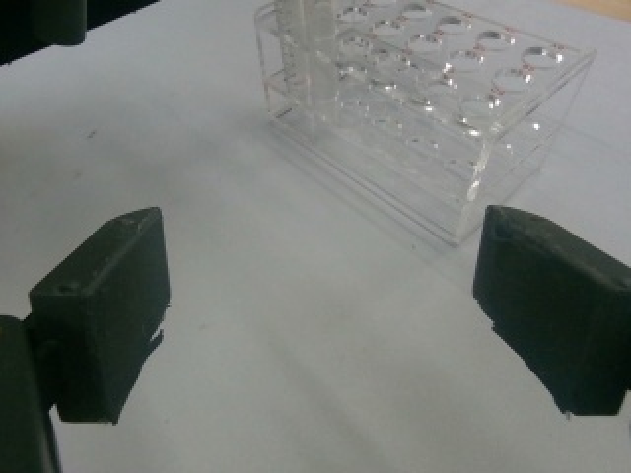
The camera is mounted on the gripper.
[request] In terms of depth, which comes first from the camera: the surface at (233, 365) or the surface at (111, 160)?
A: the surface at (233, 365)
B: the surface at (111, 160)
[reply] A
[request] i need the depth for the surface at (628, 369)
A: 11.5 centimeters
B: 18.0 centimeters
C: 7.4 centimeters
D: 28.2 centimeters
[reply] C
[request] From the camera, how far is the surface at (196, 91)?
A: 17.5 centimeters
B: 32.1 centimeters
[reply] B
[request] the surface at (247, 265) further from lens than the surface at (373, 373)
A: No
B: Yes
[reply] B
[request] Give me the range from the camera to the surface at (233, 332).
A: 79.7 centimeters
B: 20.0 centimeters
C: 50.3 centimeters
D: 31.7 centimeters
[reply] B
[request] What distance is there between the surface at (233, 365) and the surface at (111, 160)?
A: 9.5 centimeters
B: 17.1 centimeters
[reply] B
